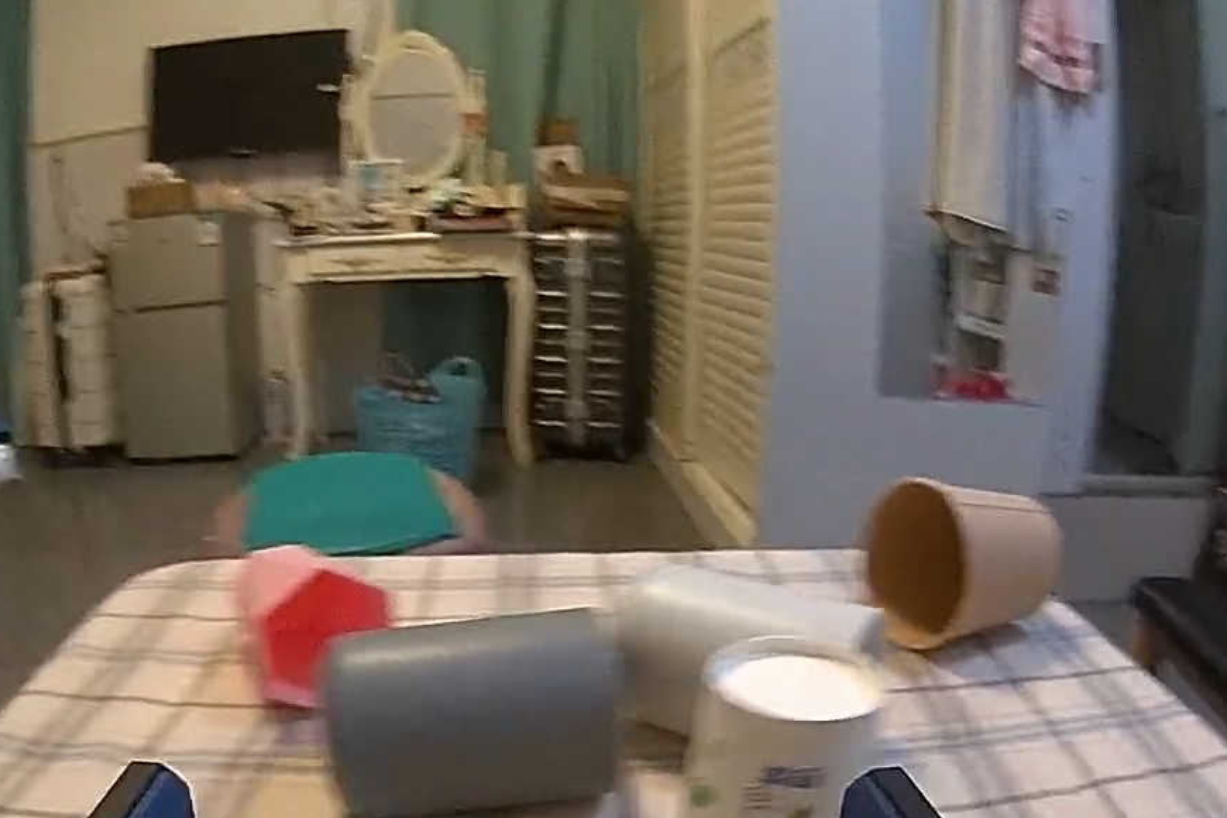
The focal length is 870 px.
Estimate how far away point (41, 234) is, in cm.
279.8
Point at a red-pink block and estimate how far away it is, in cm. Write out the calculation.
Position in the image: (299, 597)
Endpoints: (253, 662), (340, 565)
Apparent size = sqrt((340 - 253)^2 + (662 - 565)^2) = 130 px
Actual size: about 5.6 cm
Depth = focal length * actual size / apparent size = 870 * 5.6 / 130 = 37.5 cm
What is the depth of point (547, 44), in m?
2.563
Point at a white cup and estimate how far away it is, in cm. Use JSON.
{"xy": [784, 712], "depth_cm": 22.6}
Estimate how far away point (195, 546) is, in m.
2.009
